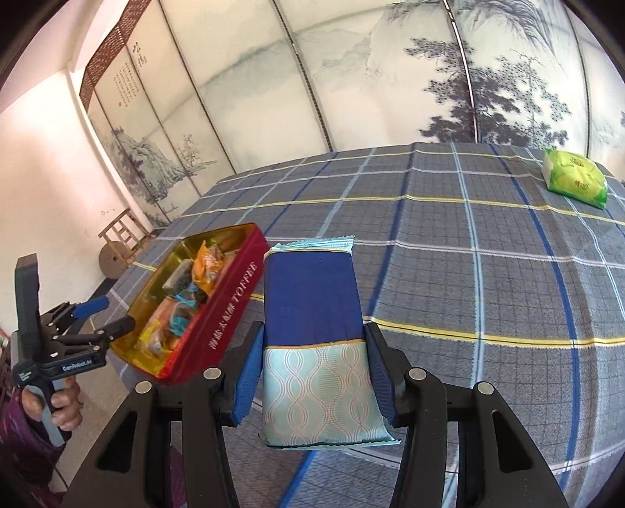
The estimated depth of the spot at (336, 172) from the camera is 0.502 meters.
Looking at the spot at (479, 260) and the spot at (502, 366), the camera sits closer to the spot at (502, 366).
Measured from the camera, the spot at (455, 147) is 0.440 meters away.
Seen from the camera, the spot at (479, 228) lies at a depth of 0.243 meters.
The spot at (502, 366) lies at a distance from the spot at (479, 260) of about 0.121 meters.
In the real scene, the spot at (336, 172) and the spot at (154, 366) are separated by 0.498 meters, point to point.
In this image, the depth of the spot at (137, 186) is roughly 1.496 meters.
